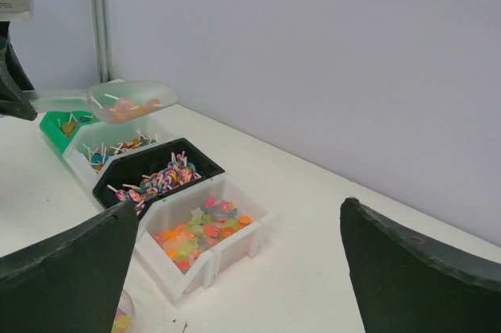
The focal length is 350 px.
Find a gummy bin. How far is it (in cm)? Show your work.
Position in the image: (168, 213)
Edge pixels: (176, 193), (227, 267)
Size in pixels = √((227 − 176)² + (267 − 193)²) = 90 px
True size ≈ 13.2 cm
Depth = focal length × true size / size in pixels = 350 × 13.2 / 90 = 51.3 cm
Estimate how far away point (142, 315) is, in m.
0.436
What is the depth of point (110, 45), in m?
0.956
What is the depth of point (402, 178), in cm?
67.0
